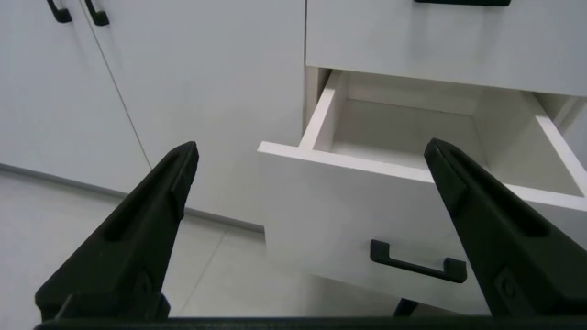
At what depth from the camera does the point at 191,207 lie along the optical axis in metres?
0.776

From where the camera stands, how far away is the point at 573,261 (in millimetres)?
72

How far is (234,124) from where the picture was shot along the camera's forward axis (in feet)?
1.848

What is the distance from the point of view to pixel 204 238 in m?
0.816

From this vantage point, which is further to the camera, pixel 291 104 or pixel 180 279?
pixel 180 279

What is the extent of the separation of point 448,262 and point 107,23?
0.615 metres

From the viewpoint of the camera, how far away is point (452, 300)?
0.366 meters

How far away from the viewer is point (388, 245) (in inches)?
12.76

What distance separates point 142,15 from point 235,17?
0.534 feet

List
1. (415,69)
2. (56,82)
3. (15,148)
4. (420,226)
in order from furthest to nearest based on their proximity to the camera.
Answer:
1. (15,148)
2. (56,82)
3. (415,69)
4. (420,226)

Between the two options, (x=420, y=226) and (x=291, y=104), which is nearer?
(x=420, y=226)

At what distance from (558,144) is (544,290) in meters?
0.419

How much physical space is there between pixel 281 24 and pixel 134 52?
0.924ft

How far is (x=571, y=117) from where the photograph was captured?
0.400 metres

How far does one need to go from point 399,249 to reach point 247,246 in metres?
0.542

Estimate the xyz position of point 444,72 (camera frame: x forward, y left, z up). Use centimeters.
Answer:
(40.6, -20.8, 13.2)

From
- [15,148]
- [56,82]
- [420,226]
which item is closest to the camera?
[420,226]

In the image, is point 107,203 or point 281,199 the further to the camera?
point 107,203

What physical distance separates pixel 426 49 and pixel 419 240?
0.828 feet

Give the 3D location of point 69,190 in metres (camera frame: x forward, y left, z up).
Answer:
(0.962, 0.719, -0.066)

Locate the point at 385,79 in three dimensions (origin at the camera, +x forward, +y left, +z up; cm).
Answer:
(61.4, -19.3, 18.6)

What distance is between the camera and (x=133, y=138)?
0.672 metres

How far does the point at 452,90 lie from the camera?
59.2 cm
